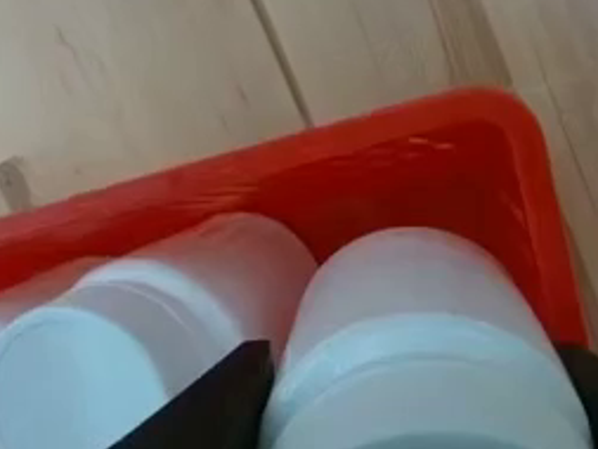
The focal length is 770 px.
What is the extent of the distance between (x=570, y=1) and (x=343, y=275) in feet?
0.288

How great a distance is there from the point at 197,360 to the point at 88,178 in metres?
0.091

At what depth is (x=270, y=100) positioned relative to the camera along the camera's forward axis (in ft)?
0.578

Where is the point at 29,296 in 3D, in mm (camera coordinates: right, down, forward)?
(-51, 14, 147)

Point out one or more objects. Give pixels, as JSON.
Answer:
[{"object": "basket", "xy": [476, 166]}]

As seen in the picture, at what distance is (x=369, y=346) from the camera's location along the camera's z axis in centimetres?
7.8

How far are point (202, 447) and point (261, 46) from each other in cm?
11.9

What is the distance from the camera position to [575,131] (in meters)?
0.158

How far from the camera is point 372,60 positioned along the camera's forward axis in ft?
0.550

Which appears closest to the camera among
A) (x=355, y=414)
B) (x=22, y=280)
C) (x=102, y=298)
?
(x=355, y=414)

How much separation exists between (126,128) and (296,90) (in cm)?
4.4

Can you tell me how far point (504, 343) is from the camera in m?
0.076

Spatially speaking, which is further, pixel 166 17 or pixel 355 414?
pixel 166 17

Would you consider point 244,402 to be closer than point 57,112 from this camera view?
Yes

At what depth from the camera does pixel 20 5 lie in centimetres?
19.3

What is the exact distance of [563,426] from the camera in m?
0.067

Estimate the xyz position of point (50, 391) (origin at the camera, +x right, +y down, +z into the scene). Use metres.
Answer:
(-0.038, 0.025, 0.118)

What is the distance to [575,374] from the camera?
0.091 metres
